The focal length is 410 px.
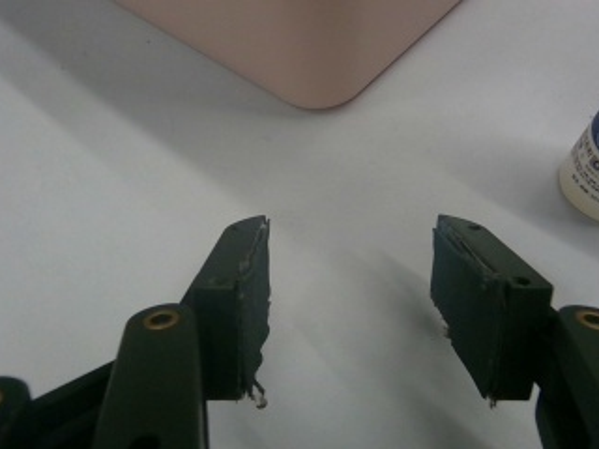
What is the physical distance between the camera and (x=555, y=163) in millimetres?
135

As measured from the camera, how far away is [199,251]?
0.135 meters

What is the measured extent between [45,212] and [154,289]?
2.21 inches

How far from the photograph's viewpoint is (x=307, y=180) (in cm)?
14.3

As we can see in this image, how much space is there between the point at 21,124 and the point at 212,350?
160 mm

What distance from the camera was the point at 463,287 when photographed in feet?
0.262

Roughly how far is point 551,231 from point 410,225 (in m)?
0.043

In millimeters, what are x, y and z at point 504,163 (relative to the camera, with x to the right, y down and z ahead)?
(71, -21, 137)

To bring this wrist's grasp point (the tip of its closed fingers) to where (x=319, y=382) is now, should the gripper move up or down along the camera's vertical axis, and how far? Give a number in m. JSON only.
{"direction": "down", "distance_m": 0.037}

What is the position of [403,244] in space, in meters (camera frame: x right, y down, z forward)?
(0.033, 0.006, 0.127)

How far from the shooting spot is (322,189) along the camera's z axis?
0.141 metres

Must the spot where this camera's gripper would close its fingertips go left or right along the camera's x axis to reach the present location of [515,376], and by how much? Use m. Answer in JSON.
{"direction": "right", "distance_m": 0.024}

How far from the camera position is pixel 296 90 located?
5.85 inches

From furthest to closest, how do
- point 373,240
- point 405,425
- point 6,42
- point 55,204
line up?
point 6,42, point 55,204, point 373,240, point 405,425

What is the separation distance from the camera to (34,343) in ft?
0.414

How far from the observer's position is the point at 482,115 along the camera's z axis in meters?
0.149

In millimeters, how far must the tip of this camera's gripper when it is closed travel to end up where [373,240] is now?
20

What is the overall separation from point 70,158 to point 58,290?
0.186 ft

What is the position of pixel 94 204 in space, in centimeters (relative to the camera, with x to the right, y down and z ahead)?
(-7.4, -0.7, 15.0)

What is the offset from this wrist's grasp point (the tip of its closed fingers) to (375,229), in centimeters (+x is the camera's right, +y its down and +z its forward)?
(1.1, -0.5, 1.9)

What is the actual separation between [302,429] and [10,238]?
120 millimetres

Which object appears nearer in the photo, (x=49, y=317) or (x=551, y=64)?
(x=49, y=317)

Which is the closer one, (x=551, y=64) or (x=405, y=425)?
(x=405, y=425)

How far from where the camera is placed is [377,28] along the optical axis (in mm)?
139

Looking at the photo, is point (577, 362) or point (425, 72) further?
point (425, 72)

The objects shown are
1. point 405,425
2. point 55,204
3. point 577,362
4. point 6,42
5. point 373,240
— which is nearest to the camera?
point 577,362
